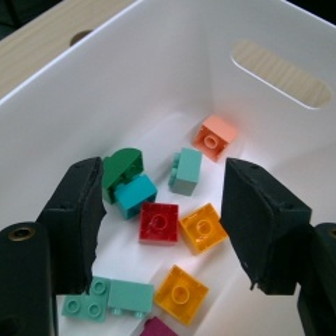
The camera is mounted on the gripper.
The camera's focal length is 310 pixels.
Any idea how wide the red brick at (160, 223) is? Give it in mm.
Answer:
About 33 mm.
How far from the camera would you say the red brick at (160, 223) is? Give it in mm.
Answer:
About 254 mm.
